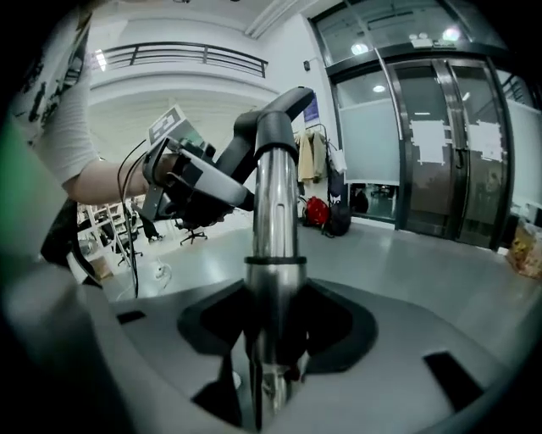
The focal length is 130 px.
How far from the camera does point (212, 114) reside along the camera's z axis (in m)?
2.549

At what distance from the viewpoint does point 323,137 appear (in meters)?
1.553

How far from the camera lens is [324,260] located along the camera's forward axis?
121.3 cm

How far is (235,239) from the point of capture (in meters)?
2.116

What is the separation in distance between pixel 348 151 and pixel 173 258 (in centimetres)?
333.7

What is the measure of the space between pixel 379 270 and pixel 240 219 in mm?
3694

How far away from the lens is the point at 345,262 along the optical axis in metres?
1.125

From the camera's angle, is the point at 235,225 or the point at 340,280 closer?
the point at 340,280

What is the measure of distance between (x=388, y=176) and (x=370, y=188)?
0.341 meters

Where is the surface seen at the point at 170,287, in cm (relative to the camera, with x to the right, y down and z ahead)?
(-108.4, 75.8, 98.0)

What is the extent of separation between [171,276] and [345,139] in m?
3.184

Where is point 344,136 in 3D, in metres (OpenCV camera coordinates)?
(1.160, -1.328, 1.799)

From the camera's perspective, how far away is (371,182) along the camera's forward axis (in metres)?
1.710

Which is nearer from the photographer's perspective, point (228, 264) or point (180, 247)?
point (228, 264)

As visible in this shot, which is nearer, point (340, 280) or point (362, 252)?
point (340, 280)

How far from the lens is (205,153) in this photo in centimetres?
16.7

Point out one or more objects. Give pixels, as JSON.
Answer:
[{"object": "shiny metal wand", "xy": [275, 255]}, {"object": "black elbow", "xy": [273, 119]}]

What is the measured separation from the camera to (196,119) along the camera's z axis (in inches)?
100.33
